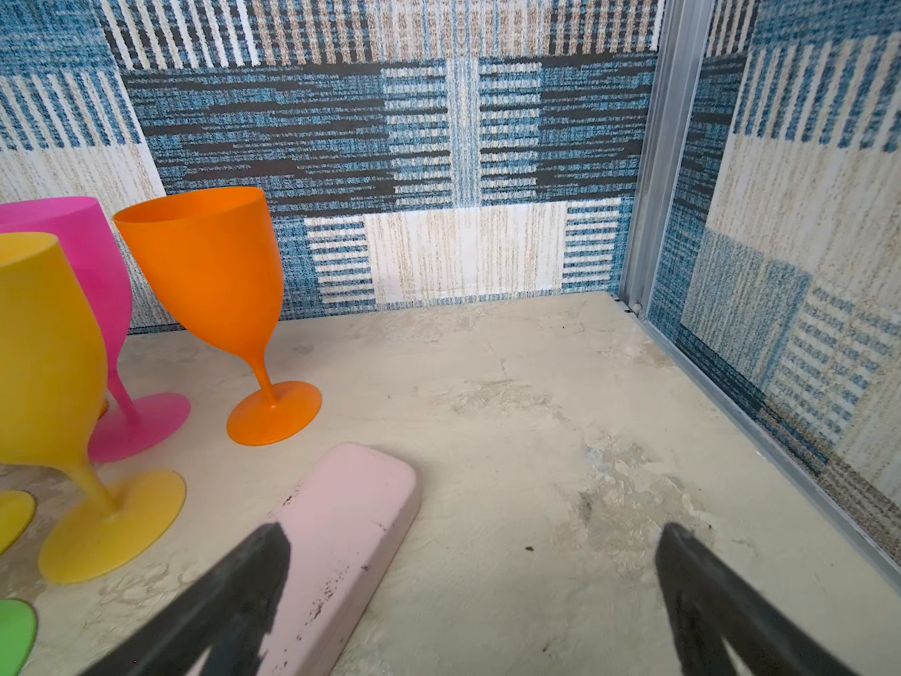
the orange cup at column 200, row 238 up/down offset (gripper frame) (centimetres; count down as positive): -4
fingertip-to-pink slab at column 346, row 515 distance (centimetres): 15
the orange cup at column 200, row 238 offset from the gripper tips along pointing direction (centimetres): 16
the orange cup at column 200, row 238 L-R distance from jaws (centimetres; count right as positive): -16
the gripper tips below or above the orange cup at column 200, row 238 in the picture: below
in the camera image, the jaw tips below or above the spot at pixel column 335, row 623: above
